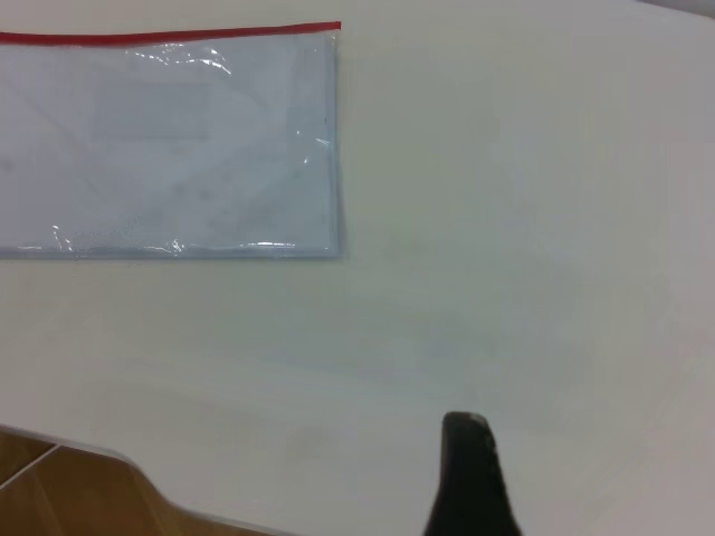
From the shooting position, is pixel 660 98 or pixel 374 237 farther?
pixel 660 98

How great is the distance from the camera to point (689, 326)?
51.9 cm

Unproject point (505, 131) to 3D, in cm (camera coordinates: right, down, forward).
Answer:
(13.5, -12.5, 59.6)

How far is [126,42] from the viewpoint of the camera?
0.617 meters

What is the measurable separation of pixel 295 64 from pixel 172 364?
0.979 feet

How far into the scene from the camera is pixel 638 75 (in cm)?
63.6

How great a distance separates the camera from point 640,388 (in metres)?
0.493

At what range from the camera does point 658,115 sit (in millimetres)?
615

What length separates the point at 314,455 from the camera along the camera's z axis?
1.495 ft

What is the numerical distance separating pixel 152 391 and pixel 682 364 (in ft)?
1.250

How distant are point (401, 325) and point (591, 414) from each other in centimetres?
14.7

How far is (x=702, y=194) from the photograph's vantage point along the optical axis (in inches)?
22.71

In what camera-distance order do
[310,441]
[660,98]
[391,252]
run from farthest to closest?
[660,98]
[391,252]
[310,441]

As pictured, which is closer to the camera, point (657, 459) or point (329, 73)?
point (657, 459)

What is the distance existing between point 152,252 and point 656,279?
0.391m

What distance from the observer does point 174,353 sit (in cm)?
48.4

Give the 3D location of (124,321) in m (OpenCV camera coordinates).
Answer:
(-0.164, 0.034, 0.494)

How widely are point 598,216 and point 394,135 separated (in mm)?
182

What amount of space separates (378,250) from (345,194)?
0.189 feet

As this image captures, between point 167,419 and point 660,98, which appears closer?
point 167,419

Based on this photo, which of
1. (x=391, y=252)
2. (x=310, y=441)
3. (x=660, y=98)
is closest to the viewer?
(x=310, y=441)

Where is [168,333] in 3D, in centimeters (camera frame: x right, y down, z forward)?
(-13.2, 4.3, 49.1)

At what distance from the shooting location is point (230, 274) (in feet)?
1.693
